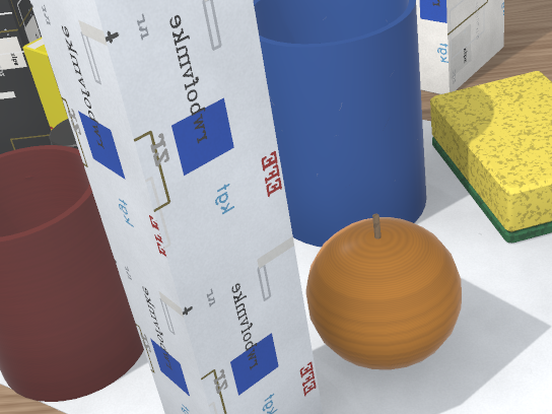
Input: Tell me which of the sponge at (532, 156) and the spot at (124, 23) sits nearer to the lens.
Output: spot at (124, 23)
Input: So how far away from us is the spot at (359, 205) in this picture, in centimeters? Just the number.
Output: 41.0
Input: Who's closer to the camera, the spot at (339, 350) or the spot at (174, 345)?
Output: spot at (174, 345)
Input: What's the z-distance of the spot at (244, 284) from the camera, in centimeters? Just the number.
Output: 27.7
